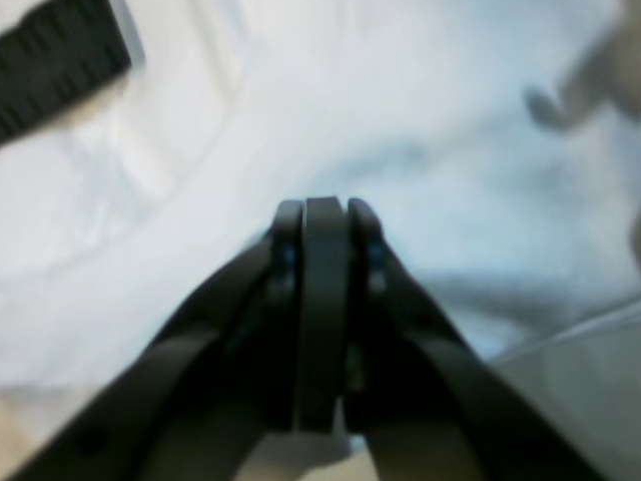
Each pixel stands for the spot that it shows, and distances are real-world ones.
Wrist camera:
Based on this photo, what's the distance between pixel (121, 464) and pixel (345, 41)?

About 131mm.

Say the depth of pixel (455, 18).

About 161mm.

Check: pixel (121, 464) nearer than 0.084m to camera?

Yep.

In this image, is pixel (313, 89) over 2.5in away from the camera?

Yep.

